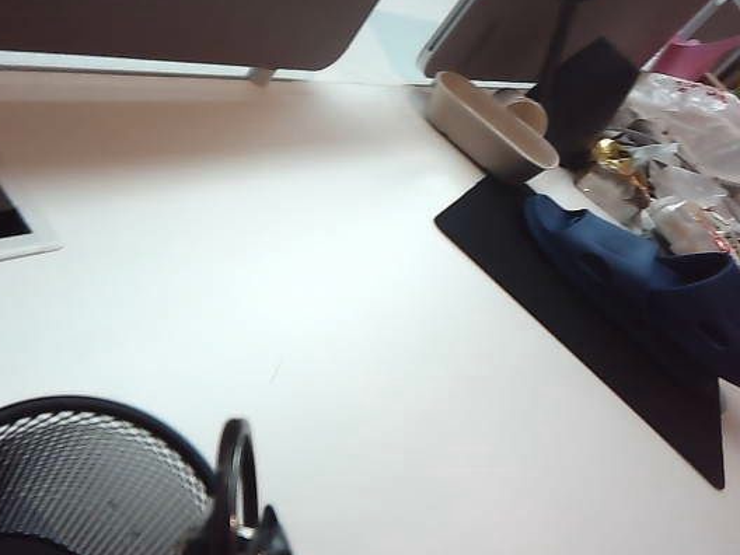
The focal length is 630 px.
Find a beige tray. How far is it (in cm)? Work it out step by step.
Pixel: (491, 124)
Opposite edges: (426, 95), (559, 162)
Size in the image = sqrt((559 - 426)^2 + (162 - 95)^2) = 149 px
Physical size: about 19.2 cm
Distance = focal length * physical size / size in the image = 630 * 19.2 / 149 = 81.2 cm
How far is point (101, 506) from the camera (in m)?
0.222
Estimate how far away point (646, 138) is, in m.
1.093
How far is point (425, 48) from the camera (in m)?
0.857
